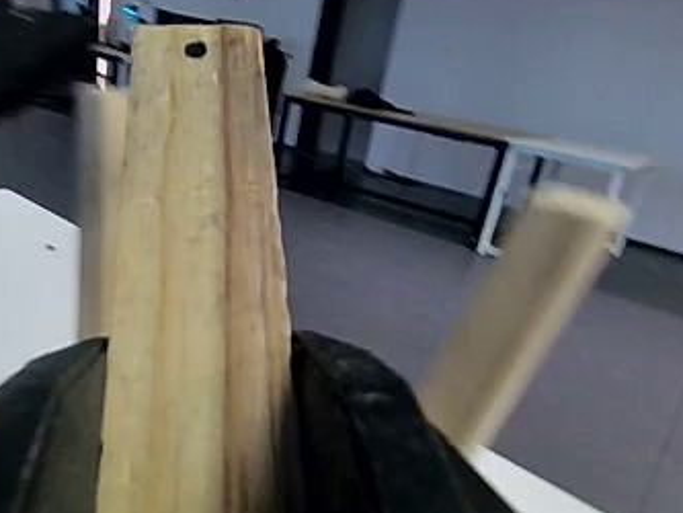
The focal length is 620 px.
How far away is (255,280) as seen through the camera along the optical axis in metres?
0.10

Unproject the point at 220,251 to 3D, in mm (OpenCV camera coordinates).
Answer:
(-21, -1, 106)

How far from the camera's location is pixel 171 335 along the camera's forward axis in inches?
3.69

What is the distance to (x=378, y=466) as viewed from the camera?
0.210 ft

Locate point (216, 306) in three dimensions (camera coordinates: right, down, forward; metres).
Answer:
(-0.020, 0.008, 0.098)

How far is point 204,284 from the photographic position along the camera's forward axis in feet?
0.33

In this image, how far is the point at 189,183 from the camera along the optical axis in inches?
4.52

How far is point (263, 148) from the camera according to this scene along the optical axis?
0.407 ft

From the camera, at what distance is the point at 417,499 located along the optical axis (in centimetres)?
6.1

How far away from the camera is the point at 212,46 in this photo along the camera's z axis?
13.9 centimetres

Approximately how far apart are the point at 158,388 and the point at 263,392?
0.01 m

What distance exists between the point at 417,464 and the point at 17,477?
0.04m

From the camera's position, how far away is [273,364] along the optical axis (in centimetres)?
9.3

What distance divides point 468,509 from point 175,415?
42 millimetres

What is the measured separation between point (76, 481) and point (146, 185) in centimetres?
6.0

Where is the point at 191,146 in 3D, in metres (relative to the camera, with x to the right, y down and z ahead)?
(-0.029, -0.022, 0.120)
